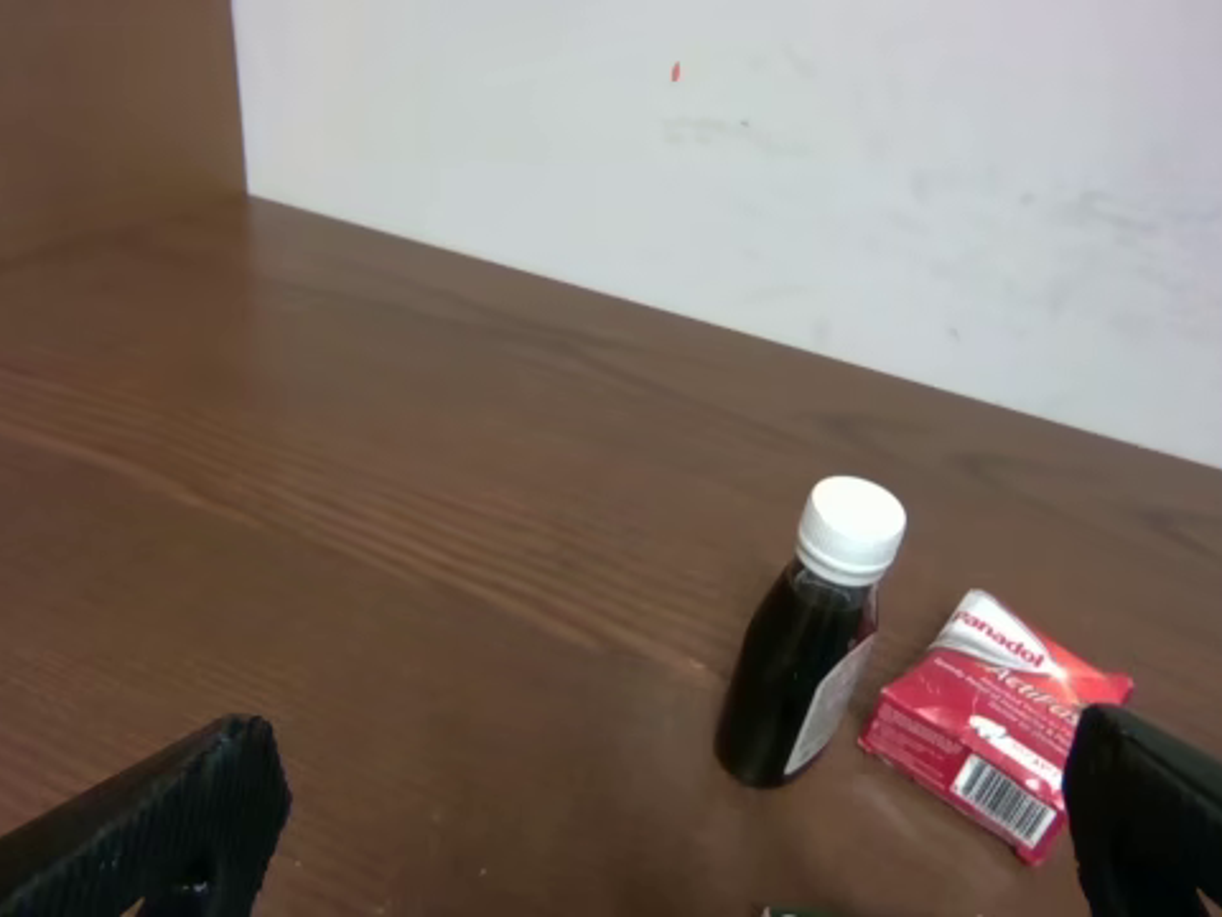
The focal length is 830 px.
What's the white cap at (849,533)'s width (centimetres)? No need to be exact. Number only. -> 3
Calculate the distance from the white cap at (849,533) to the red box at (973,722). Report lengths in centimetres. No need to be exact. Number only. -> 10
Is the red box at (973,722) nearer the camera than the white cap at (849,533), or is it the reverse? -> white cap
